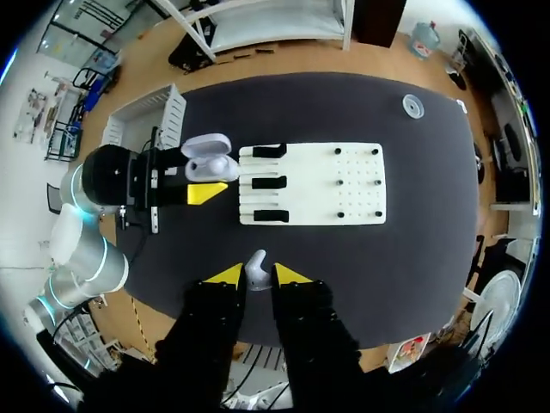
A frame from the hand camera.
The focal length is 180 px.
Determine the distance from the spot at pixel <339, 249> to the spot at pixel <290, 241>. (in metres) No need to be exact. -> 0.10
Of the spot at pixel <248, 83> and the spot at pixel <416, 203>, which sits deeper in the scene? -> spot at pixel <248, 83>
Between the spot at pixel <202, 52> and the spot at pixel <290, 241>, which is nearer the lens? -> spot at pixel <290, 241>
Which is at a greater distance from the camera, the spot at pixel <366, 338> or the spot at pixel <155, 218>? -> spot at pixel <366, 338>
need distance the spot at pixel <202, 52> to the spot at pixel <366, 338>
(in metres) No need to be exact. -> 1.98
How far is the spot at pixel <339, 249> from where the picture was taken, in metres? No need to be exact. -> 0.33
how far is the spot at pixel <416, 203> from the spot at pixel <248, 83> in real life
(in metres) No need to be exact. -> 0.47
